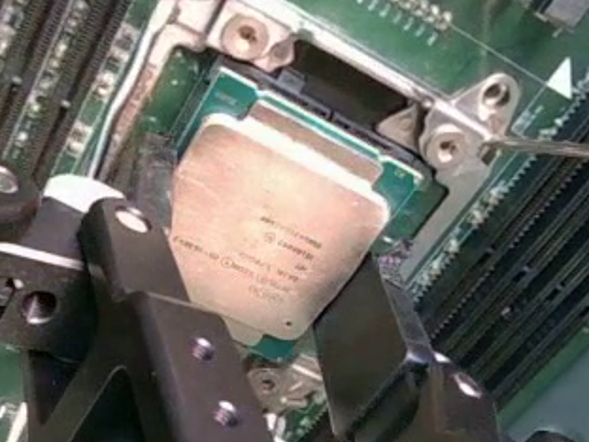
> distance from camera to the spot at pixel (312, 23)?
A) 5.6 inches
B) 8.6 inches
A
> i need the depth for the spot at pixel (182, 433)
A) 2.7 inches
B) 0.9 inches
C) 1.5 inches
A
> ok so the spot at pixel (516, 429) and the spot at pixel (506, 246), which one is further away from the camera in this shot
A) the spot at pixel (506, 246)
B) the spot at pixel (516, 429)
B
> Depth reading at the spot at pixel (384, 119)?
A) 13.1 inches
B) 6.1 inches
B
